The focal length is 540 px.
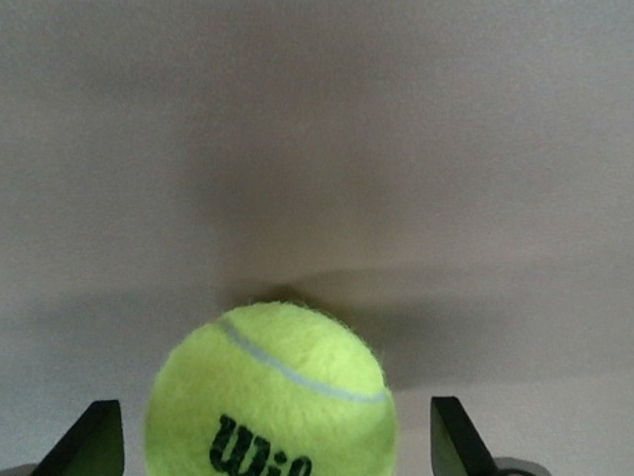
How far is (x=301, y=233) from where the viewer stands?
0.156m

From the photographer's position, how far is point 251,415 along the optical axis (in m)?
0.126

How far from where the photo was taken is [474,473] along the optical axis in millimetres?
116

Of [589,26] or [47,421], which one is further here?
[47,421]

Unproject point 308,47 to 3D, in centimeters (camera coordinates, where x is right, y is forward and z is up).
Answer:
(-0.2, 13.0, 4.7)

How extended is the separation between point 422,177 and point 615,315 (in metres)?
0.077

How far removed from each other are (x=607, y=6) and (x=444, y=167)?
5.3 cm

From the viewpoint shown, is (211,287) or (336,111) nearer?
(336,111)

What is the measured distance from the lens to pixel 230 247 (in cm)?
15.9

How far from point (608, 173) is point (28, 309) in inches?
7.11

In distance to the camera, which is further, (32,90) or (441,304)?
(441,304)

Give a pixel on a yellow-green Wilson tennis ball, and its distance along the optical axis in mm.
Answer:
(273, 427), 125 mm

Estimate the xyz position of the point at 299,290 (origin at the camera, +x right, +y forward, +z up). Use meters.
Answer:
(-0.005, 0.166, -0.016)

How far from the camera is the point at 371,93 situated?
13.5 centimetres

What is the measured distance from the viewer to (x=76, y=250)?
0.533 ft

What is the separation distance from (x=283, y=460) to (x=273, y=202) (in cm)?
6.7

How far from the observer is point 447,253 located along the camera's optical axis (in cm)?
15.7

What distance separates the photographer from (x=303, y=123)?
5.50 inches
